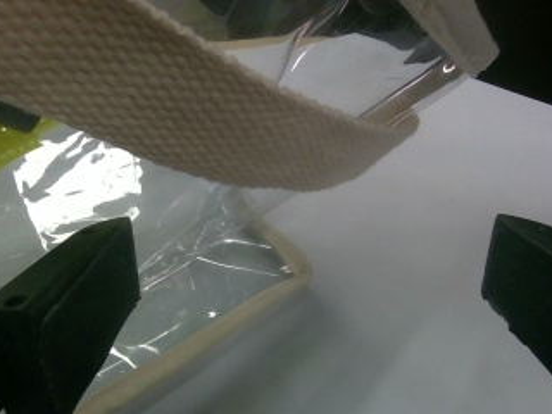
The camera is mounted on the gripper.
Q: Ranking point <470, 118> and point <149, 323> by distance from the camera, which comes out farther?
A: point <470, 118>
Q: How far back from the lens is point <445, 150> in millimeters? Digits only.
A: 349
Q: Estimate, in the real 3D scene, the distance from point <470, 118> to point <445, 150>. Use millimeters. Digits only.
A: 110
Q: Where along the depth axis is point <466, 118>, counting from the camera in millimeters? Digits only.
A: 423
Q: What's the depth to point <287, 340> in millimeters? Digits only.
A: 170
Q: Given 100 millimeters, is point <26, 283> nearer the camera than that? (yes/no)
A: yes
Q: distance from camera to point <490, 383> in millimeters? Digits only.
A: 170
